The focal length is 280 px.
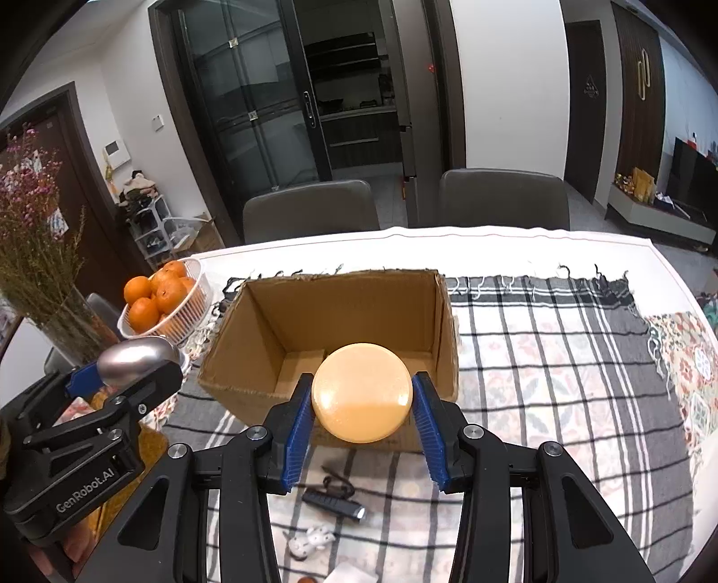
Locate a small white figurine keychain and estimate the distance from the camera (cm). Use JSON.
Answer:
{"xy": [309, 541], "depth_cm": 21.0}

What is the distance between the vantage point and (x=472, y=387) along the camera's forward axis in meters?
0.330

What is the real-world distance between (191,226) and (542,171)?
2.095 metres

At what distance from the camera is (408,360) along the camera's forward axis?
0.363 metres

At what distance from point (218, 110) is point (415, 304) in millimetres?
1659

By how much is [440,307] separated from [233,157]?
167.2 cm

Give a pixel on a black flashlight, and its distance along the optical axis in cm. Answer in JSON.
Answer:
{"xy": [334, 502], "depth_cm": 23.7}

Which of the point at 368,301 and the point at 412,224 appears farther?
the point at 412,224

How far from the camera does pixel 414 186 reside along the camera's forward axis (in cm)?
155.0

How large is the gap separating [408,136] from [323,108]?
208.5 centimetres

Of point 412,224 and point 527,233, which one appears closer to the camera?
point 527,233

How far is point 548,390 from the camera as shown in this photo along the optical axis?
0.299 metres

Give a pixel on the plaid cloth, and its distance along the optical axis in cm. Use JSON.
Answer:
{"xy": [561, 381], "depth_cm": 30.2}

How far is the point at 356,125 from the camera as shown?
2656 millimetres

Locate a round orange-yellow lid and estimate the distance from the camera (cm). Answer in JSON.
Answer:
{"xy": [361, 393], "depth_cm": 10.1}

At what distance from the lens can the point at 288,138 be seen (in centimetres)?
127.0

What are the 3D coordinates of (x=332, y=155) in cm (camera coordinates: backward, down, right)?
(-295.8, -184.5, -37.3)

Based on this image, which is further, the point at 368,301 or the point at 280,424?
the point at 368,301

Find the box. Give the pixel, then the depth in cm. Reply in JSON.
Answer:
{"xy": [251, 314], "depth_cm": 32.5}

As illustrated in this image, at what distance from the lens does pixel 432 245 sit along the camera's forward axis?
0.557 metres

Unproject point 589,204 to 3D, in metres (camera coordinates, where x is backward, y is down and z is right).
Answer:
(-2.032, -1.108, 2.396)

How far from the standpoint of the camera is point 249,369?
311mm
